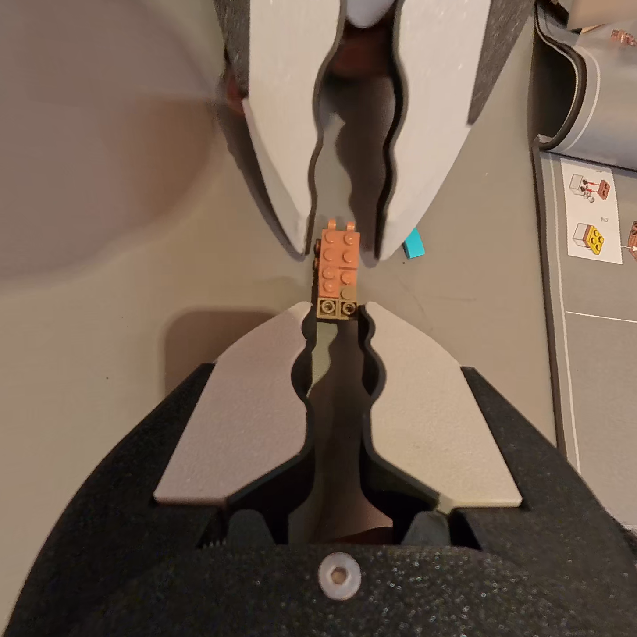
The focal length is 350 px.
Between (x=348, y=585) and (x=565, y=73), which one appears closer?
(x=348, y=585)

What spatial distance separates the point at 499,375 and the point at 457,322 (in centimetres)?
3.1

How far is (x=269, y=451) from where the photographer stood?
2.80 inches

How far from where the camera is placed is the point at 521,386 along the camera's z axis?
15.5 centimetres

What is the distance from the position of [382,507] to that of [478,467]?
22 millimetres

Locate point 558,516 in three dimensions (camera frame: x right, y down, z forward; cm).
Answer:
(4.2, 3.5, 5.8)

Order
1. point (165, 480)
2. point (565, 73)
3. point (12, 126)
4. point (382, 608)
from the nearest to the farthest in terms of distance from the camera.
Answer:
point (382, 608), point (165, 480), point (12, 126), point (565, 73)

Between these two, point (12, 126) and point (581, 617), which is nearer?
point (581, 617)

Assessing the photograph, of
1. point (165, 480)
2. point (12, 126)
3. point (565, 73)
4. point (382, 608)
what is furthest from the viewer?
point (565, 73)

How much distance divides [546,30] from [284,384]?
27.8 centimetres

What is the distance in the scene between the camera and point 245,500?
0.208 ft

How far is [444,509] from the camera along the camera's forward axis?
60 mm

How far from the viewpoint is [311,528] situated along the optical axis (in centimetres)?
12.9

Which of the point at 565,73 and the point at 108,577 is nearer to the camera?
the point at 108,577

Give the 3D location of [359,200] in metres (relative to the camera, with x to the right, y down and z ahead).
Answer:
(0.020, -0.056, 0.171)

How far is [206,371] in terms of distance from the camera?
0.09 meters

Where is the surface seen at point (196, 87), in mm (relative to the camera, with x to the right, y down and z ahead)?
(-57, -110, 177)

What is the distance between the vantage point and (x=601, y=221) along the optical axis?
0.599 feet

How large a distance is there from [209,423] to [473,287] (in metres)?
0.14

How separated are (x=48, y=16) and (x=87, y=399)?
180mm

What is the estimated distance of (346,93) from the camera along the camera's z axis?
0.19 m

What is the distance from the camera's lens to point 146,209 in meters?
0.16

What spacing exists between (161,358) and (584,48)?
259mm
